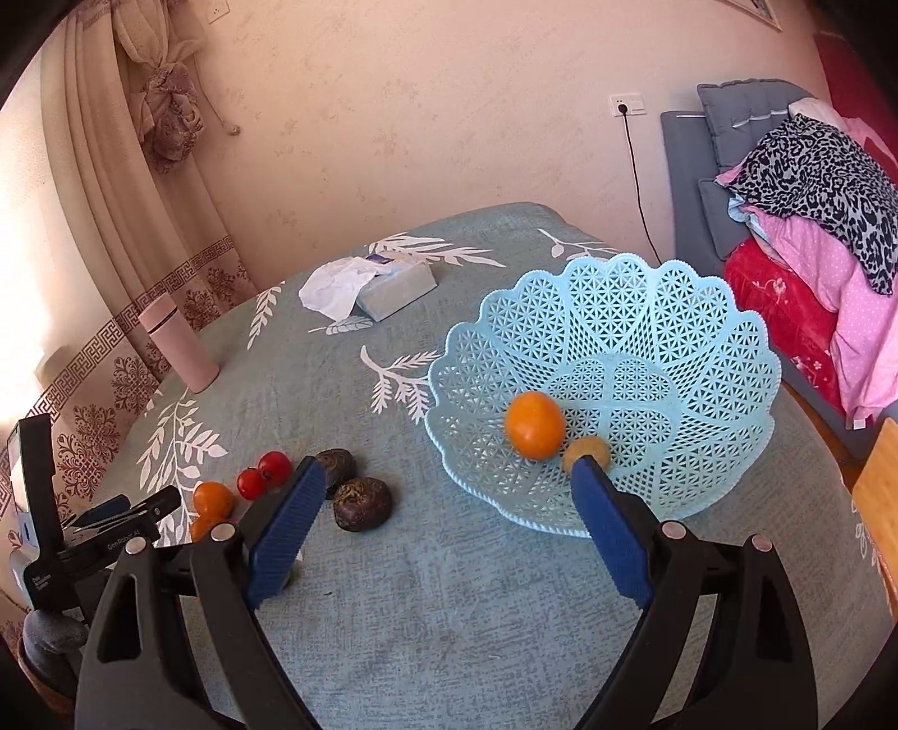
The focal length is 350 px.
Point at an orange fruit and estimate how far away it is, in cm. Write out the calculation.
Pixel: (534, 419)
Edges: (535, 391), (535, 459)
Span in the image = 459 - 391 = 68 px
Physical span ~ 4.0 cm
Distance from the camera = focal length * physical span / span in the image = 350 * 4.0 / 68 = 20.6 cm
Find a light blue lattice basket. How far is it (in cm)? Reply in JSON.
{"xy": [650, 358], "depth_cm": 22.2}
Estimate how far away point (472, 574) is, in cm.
16.4
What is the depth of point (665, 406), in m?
0.190
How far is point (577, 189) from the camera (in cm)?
108.0
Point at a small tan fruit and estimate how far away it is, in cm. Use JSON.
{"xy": [590, 445], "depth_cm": 17.6}
